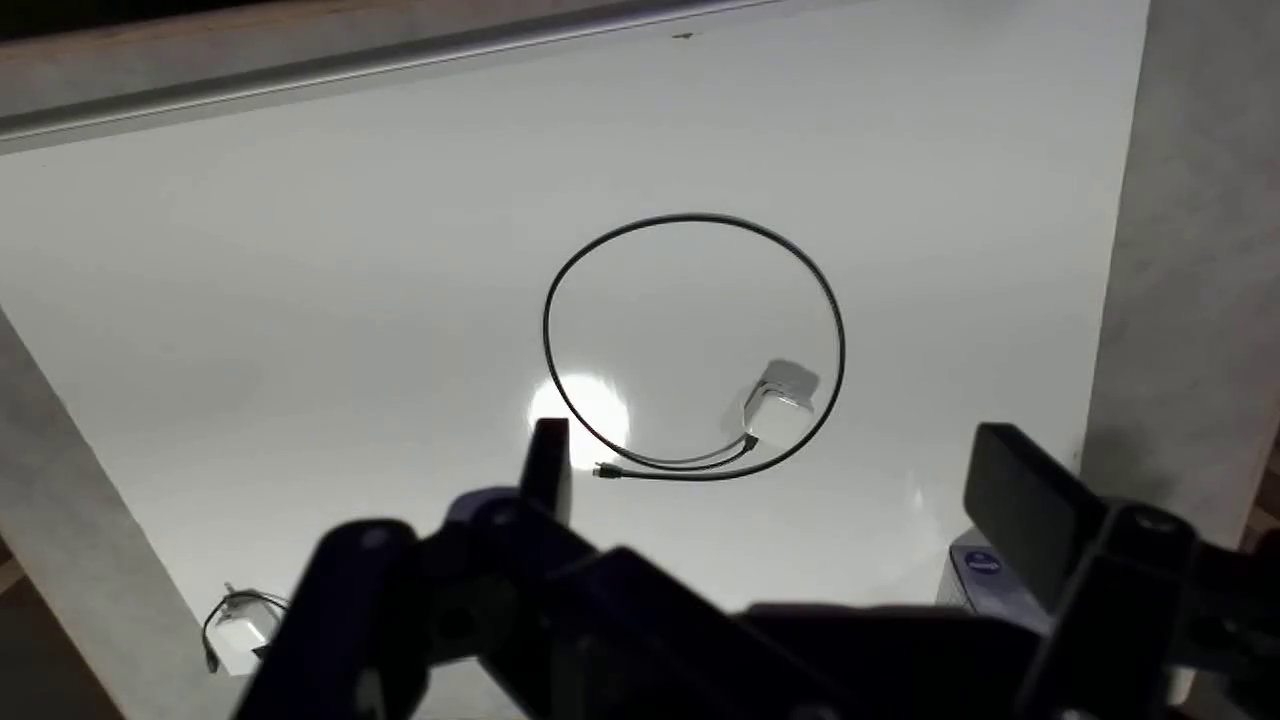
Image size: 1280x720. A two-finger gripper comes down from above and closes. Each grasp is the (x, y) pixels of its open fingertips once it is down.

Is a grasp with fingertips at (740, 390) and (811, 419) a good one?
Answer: Yes

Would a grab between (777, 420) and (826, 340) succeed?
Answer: No

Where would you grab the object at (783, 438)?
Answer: [[728, 392], [822, 418]]

